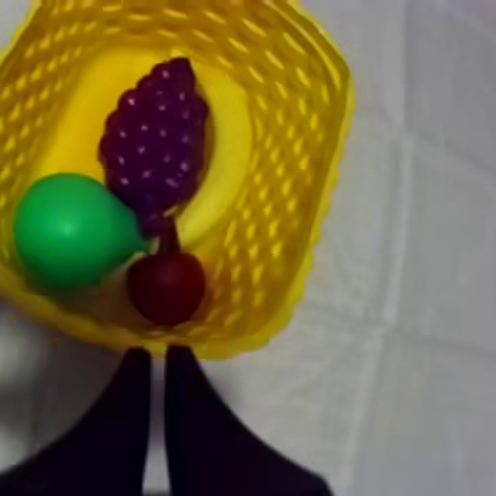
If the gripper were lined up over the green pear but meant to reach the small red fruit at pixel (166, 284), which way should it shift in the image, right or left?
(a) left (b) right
(b)
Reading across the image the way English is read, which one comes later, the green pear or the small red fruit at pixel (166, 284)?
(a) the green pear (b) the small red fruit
(b)
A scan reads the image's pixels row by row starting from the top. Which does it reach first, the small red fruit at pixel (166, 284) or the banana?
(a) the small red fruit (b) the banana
(b)
